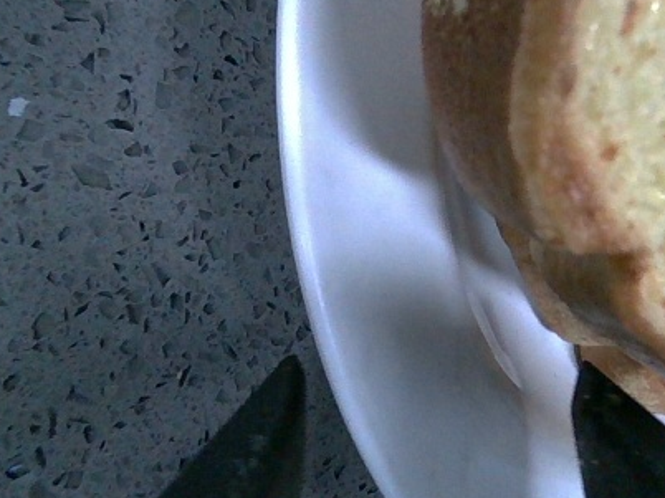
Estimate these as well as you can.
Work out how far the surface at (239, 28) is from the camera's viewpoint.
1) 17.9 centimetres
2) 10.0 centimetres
2) 10.0 centimetres
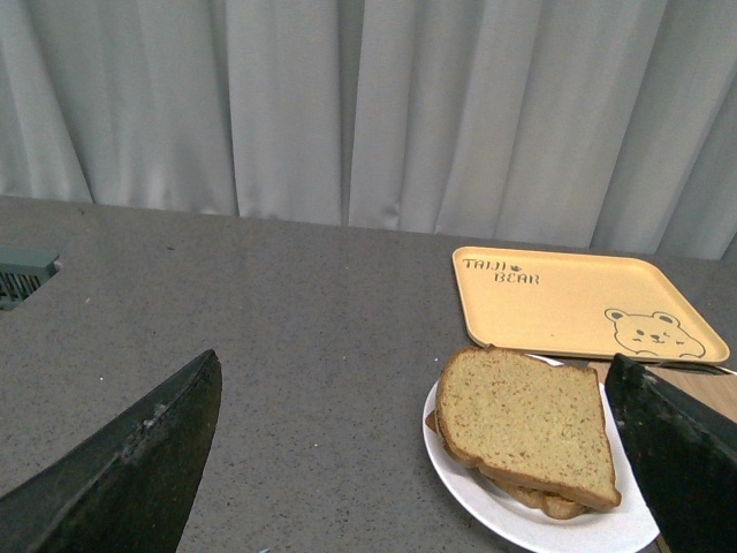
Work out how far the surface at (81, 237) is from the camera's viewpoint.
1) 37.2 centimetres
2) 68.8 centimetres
2) 68.8 centimetres
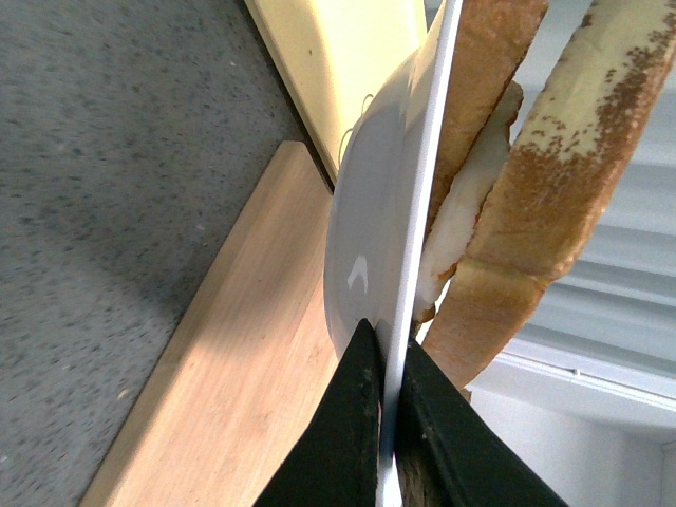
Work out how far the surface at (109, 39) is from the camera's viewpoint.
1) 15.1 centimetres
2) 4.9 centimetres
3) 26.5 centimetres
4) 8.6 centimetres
1) 15.1 centimetres
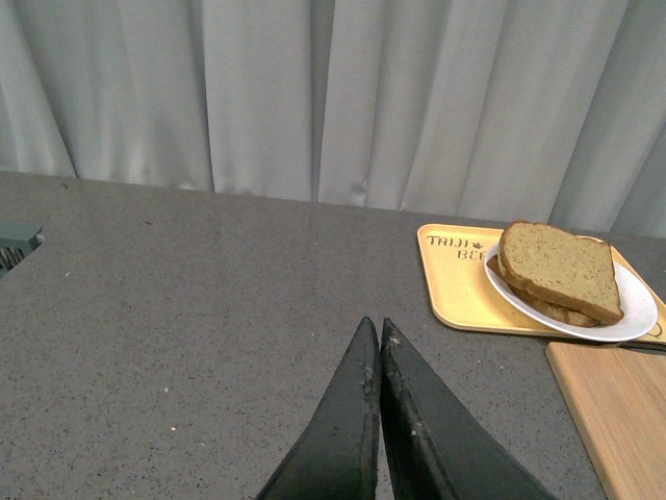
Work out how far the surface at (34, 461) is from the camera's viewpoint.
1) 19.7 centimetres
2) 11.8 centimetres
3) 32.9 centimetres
3) 32.9 centimetres
